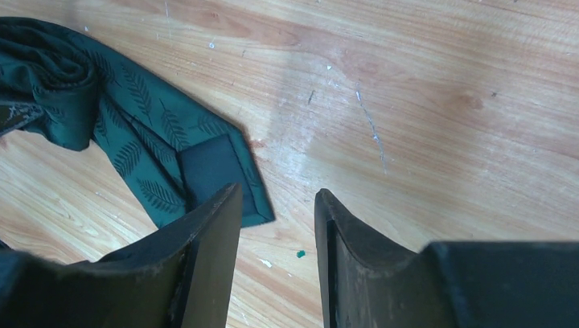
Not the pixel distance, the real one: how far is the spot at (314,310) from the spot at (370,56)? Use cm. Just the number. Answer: 14.4
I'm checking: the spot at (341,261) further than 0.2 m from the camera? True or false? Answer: false
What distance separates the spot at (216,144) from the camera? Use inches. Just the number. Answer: 7.8
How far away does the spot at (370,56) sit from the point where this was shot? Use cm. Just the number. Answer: 15.4
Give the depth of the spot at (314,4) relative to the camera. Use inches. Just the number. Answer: 6.2
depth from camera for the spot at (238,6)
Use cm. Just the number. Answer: 17.5
